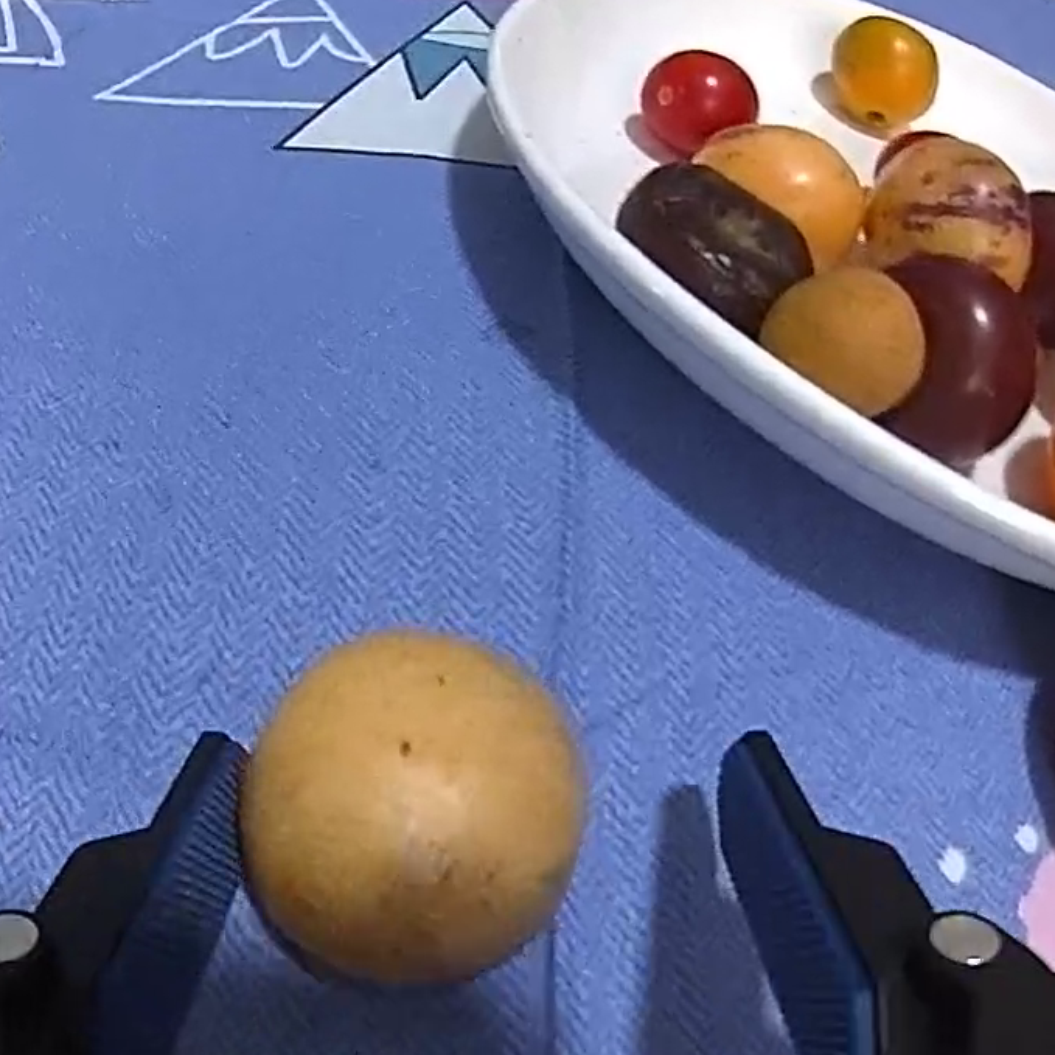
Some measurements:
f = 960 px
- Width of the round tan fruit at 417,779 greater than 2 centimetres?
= yep
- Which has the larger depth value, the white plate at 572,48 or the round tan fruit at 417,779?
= white plate
